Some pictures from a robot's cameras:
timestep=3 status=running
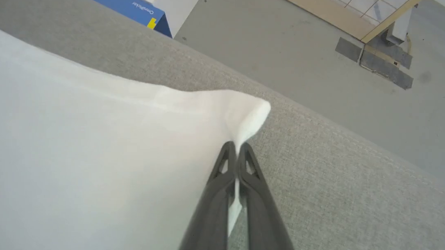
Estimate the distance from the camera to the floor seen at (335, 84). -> About 53.5 centimeters from the camera.
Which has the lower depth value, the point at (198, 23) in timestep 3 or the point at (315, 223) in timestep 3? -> It's the point at (315, 223) in timestep 3.
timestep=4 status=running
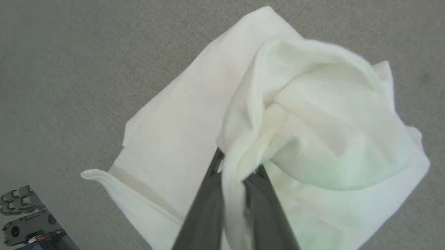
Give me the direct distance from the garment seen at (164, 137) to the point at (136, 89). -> My estimate is 5.5 centimeters.
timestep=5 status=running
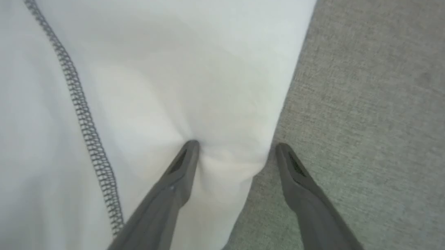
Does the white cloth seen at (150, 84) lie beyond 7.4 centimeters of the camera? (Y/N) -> Y.
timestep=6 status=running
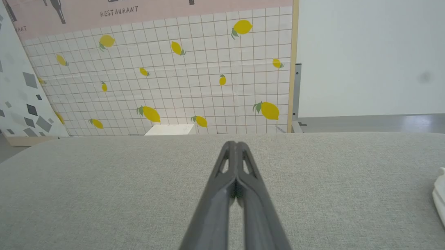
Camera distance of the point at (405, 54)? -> About 86.5 centimeters from the camera.
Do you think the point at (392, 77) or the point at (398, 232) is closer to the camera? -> The point at (398, 232) is nearer.
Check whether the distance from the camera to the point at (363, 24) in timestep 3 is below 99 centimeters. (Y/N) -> Y.
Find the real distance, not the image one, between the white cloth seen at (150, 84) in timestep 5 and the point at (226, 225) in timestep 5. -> Roughly 8.3 centimeters.
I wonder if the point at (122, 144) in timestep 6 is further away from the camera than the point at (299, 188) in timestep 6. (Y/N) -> Y.
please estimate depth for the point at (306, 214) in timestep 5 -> It's about 6.8 centimeters away.
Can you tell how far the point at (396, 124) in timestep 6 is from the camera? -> Somewhere near 99.4 centimeters.
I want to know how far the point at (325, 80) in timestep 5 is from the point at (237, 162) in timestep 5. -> Roughly 5.6 centimeters.
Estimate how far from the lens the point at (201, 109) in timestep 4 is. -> Its depth is about 17.0 centimeters.
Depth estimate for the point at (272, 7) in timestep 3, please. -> The depth is 57.2 centimeters.
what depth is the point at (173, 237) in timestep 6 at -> I'd estimate 23.0 centimeters.
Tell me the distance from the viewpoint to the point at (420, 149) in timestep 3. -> I'd say 50.3 centimeters.
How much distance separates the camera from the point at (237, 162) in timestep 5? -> Somewhere near 9.9 centimeters.
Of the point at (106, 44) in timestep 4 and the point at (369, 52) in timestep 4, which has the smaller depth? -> the point at (369, 52) in timestep 4
